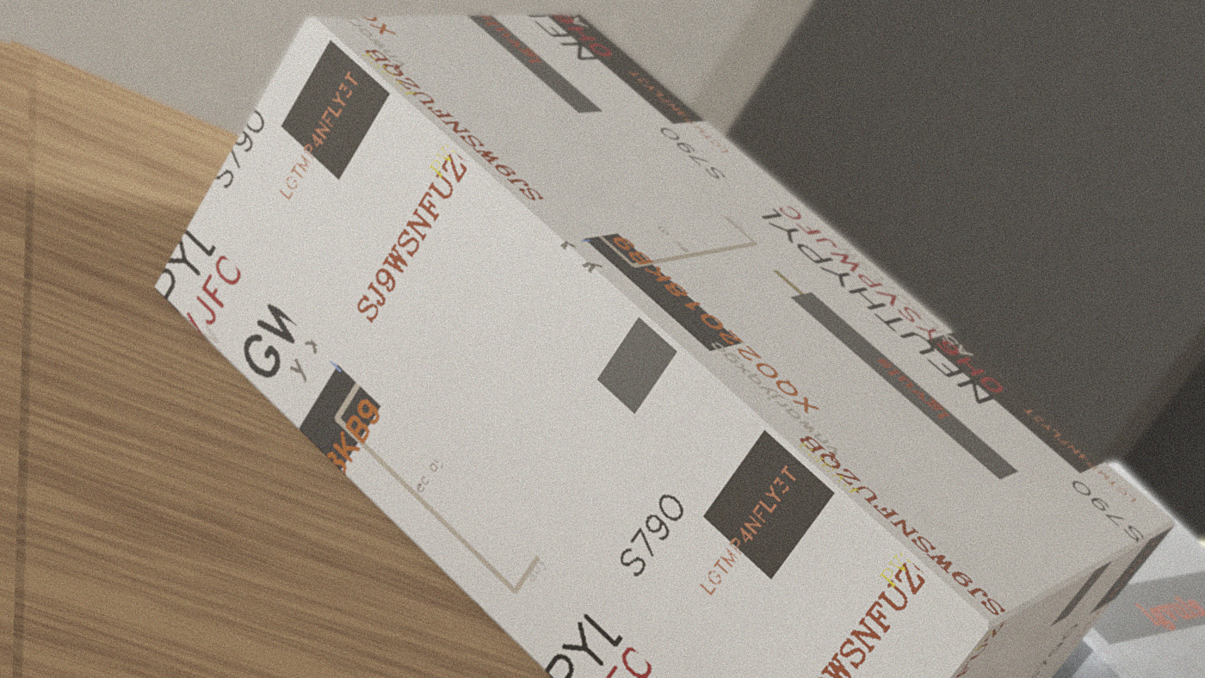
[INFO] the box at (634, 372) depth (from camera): 0.426 meters
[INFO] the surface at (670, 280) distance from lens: 0.442 meters
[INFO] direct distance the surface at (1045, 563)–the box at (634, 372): 0.076 meters
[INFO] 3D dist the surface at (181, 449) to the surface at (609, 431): 0.073 meters
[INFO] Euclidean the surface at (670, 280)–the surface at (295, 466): 0.074 meters
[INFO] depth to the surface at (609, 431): 0.430 meters
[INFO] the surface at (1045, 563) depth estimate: 0.430 meters
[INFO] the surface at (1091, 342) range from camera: 2.277 meters
